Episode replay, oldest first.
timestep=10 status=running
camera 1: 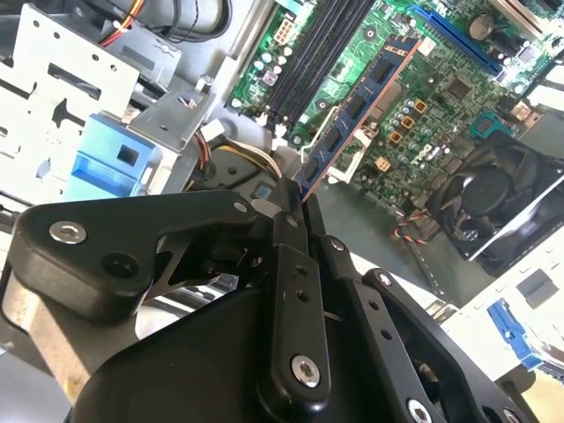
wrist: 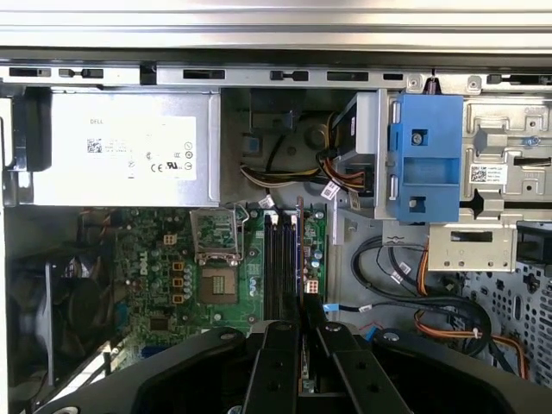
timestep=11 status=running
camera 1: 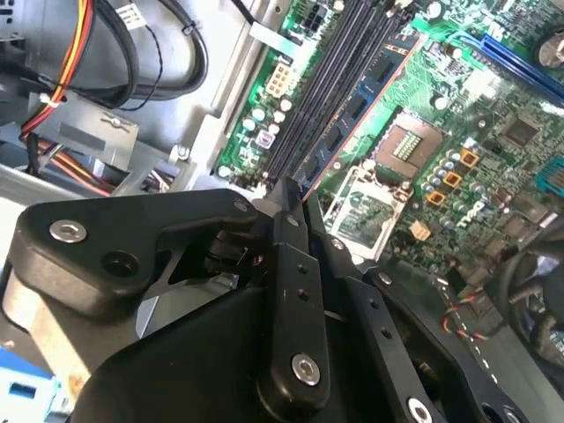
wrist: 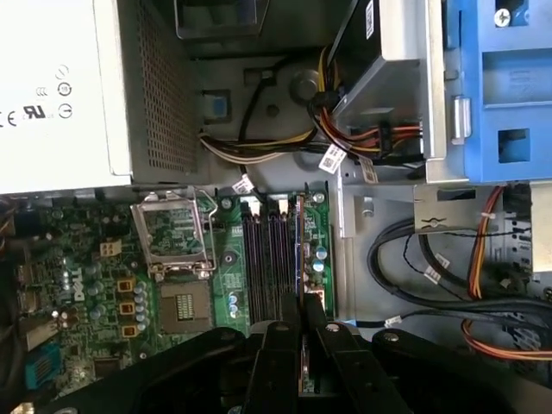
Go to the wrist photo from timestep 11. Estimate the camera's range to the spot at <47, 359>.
about 265 millimetres
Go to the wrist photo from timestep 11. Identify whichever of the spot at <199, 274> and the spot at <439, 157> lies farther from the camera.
the spot at <199, 274>
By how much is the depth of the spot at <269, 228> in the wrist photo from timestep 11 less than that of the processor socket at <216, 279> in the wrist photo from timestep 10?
119 millimetres
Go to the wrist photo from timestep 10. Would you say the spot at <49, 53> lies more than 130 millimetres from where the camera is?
yes
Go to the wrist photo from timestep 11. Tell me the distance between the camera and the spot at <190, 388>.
about 95 millimetres
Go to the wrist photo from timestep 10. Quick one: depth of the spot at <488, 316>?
about 317 millimetres
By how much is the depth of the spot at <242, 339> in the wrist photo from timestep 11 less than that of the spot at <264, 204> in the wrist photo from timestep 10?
271 millimetres
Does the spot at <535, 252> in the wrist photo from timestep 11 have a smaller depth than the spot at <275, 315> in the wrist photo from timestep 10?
yes
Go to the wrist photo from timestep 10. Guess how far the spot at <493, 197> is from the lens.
about 225 millimetres
